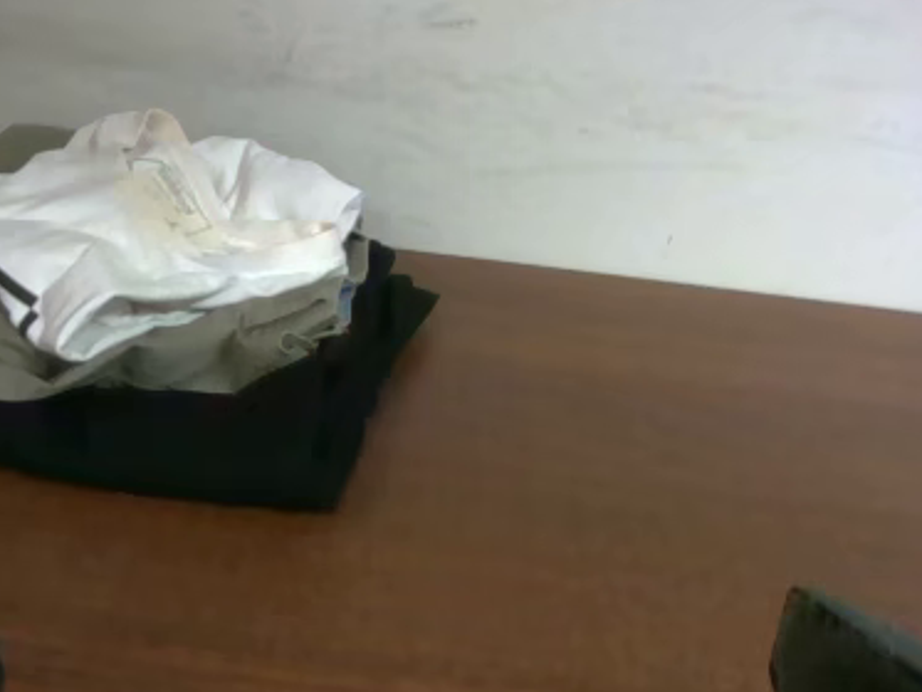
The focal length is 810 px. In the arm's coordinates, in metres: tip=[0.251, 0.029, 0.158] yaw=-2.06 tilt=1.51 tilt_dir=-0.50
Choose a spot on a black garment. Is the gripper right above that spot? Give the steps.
Black garment: pixel (250, 448)
Spot straight below the gripper: below the picture
Error right in the picture ~ -0.050 m
Error up in the picture ~ 0.220 m
Picture right, in the arm's axes = (cos(yaw), sin(yaw)) = (cos(-2.06), sin(-2.06)) = (-0.470, -0.883)
Picture up, in the arm's axes = (-sin(yaw), cos(yaw)) = (0.883, -0.470)
Move = error right * picture right + error up * picture up = -0.050 * (-0.470, -0.883) + 0.220 * (0.883, -0.470) = (0.218, -0.059) m
Goal = tip + move = (0.251, 0.029) + (0.218, -0.059) = (0.469, -0.030) m
Length of the move = sqrt(0.218**2 + (-0.059)**2) = 0.226 m
Lined up (within 0.02 m)? 0.226 >= 0.02, so no
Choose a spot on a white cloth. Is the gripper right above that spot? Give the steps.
White cloth: pixel (147, 228)
Spot straight below the gripper: below the picture
Error right in the picture ~ -0.126 m
Error up in the picture ~ 0.345 m
Picture right, in the arm's axes = (cos(yaw), sin(yaw)) = (cos(-2.06), sin(-2.06)) = (-0.470, -0.883)
Picture up, in the arm's axes = (-sin(yaw), cos(yaw)) = (0.883, -0.470)
Move = error right * picture right + error up * picture up = -0.126 * (-0.470, -0.883) + 0.345 * (0.883, -0.470) = (0.364, -0.051) m
Goal = tip + move = (0.251, 0.029) + (0.364, -0.051) = (0.615, -0.022) m
Length of the move = sqrt(0.364**2 + (-0.051)**2) = 0.368 m
Lined up (within 0.02 m)? 0.368 >= 0.02, so no
